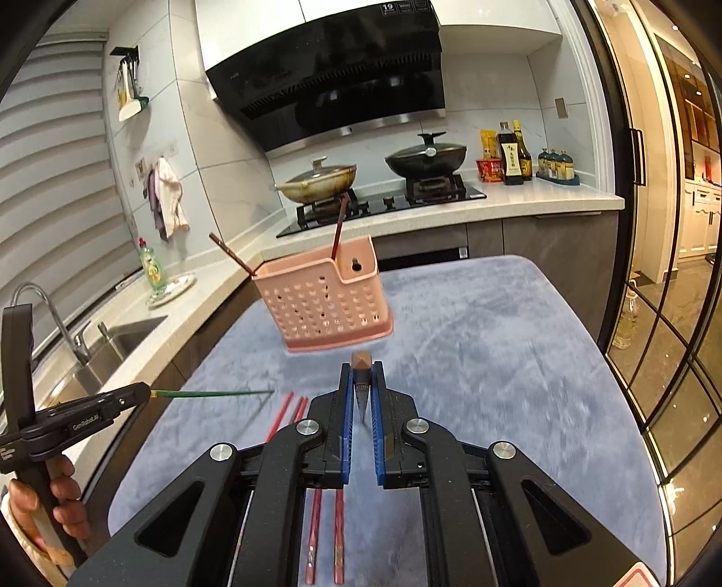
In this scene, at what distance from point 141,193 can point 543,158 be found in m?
1.780

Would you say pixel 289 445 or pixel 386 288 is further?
pixel 386 288

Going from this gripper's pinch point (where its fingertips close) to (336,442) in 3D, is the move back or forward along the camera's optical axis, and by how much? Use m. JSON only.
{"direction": "back", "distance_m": 0.054}

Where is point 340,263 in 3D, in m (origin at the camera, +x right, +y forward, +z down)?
(-0.036, 0.441, -0.065)

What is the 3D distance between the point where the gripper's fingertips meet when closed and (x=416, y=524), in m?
0.170

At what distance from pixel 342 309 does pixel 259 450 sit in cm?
34.7

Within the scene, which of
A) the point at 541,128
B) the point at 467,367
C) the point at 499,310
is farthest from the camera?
the point at 541,128

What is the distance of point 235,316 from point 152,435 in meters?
0.450

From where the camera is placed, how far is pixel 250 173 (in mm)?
1109

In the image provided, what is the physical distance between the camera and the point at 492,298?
0.439 meters

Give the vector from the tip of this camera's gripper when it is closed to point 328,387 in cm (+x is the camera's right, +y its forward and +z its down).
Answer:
(-4.8, 24.1, 7.8)

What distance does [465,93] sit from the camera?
39.04 inches

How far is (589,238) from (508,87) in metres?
0.862

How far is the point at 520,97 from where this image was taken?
93.8 cm

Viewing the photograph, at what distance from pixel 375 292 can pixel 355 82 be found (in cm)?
104.5

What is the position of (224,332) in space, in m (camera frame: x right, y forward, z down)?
(-0.378, 0.700, 0.077)

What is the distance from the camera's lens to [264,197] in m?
1.226

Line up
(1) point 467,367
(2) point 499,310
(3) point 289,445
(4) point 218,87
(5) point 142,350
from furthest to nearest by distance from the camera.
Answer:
(4) point 218,87
(5) point 142,350
(2) point 499,310
(1) point 467,367
(3) point 289,445

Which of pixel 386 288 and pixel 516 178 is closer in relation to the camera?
pixel 386 288

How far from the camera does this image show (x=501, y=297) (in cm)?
43.5

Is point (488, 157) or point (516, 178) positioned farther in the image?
point (488, 157)

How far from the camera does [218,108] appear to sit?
2.775ft

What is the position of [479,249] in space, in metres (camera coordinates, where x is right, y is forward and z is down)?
(0.368, 0.821, -0.172)

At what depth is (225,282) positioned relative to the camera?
2.328 ft

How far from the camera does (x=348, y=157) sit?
124.3 centimetres

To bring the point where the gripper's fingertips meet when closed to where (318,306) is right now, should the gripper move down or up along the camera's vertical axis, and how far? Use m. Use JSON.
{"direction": "up", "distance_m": 0.033}

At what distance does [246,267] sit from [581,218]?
98.5 centimetres
